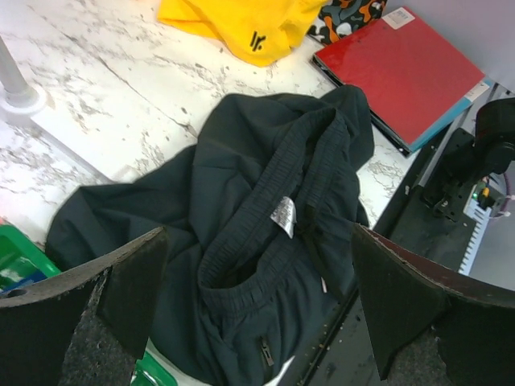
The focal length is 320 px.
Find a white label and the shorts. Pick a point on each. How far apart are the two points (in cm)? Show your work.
White label: pixel (283, 215), depth ≈ 39.7 cm
Shorts: pixel (242, 266), depth ≈ 38.1 cm
Difference across the image ≈ 7.9 cm
Depth difference = 39.7 − 38.1 = 1.6 cm
Total distance = √(difference across the image² + depth difference²) = √(7.9² + 1.6²) = 8.1 cm
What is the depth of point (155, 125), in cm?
46.3
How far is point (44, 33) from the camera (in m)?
0.489
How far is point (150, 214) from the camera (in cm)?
39.1
